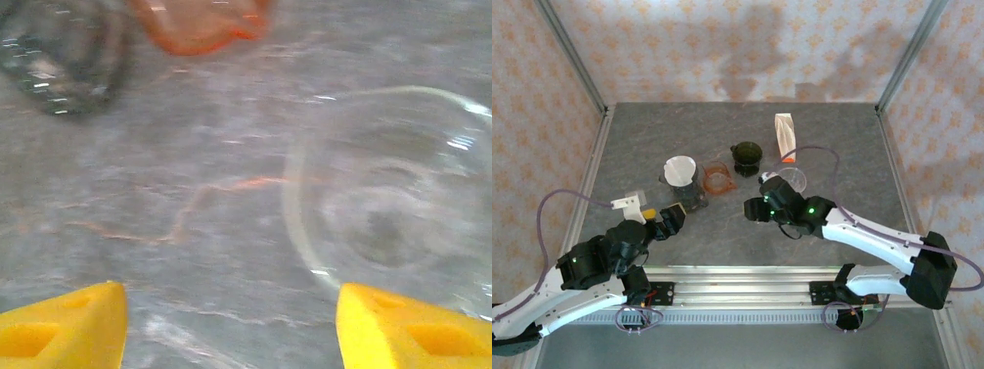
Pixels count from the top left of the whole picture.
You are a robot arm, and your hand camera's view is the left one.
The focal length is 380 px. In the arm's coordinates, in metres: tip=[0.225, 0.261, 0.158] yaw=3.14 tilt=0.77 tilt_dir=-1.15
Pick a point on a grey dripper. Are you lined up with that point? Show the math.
Grey dripper: at (42, 54)
Where the gripper would land, going straight down: (323, 270)
Gap right in the picture ~ -0.147 m
Gap up in the picture ~ 0.128 m
Picture right, in the arm's axes = (cos(yaw), sin(yaw)) = (cos(3.14), sin(3.14)) = (-1.000, 0.002)
Picture up, in the arm's axes = (-sin(yaw), cos(yaw)) = (-0.002, -1.000)
Move = gap right * picture right + gap up * picture up = -0.147 * (-1.000, 0.002) + 0.128 * (-0.002, -1.000) = (0.147, -0.128) m
Goal = tip + move = (0.225, 0.261) + (0.147, -0.128) = (0.372, 0.133) m
Length of the move = sqrt(0.147**2 + (-0.128)**2) = 0.195 m
Lined up (within 0.02 m)? 0.195 >= 0.02, so no
